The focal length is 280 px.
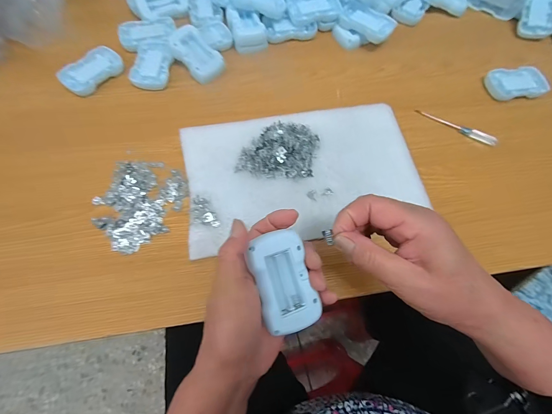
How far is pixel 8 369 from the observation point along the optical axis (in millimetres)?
948

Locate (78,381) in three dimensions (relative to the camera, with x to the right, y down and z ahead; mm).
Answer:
(-664, 588, 920)

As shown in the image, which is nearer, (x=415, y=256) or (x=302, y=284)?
(x=415, y=256)

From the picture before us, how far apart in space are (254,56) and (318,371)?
3.114 ft

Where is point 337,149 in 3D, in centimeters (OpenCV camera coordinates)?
(8.3, -7.7, 37.8)

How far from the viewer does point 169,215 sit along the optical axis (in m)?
0.34

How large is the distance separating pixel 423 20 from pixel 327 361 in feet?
3.19

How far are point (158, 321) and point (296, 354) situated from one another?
0.79 m

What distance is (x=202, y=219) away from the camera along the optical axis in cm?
33.2

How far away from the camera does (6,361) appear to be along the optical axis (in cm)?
95.2

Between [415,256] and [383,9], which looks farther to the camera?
[383,9]

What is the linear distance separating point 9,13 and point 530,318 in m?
0.75

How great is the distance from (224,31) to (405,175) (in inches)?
14.57

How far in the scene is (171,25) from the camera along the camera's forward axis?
1.526ft

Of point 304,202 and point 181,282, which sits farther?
point 304,202

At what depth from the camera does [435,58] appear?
0.48 meters

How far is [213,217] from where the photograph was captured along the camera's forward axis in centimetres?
33.4

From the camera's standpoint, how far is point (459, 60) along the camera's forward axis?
481mm

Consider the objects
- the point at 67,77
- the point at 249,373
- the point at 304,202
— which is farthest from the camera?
the point at 67,77

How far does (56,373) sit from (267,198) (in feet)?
3.61

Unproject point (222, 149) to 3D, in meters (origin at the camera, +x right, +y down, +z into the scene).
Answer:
(-0.073, -0.078, 0.374)

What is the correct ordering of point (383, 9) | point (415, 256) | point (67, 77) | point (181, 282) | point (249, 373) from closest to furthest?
point (415, 256), point (249, 373), point (181, 282), point (67, 77), point (383, 9)

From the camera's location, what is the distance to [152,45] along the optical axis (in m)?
0.44
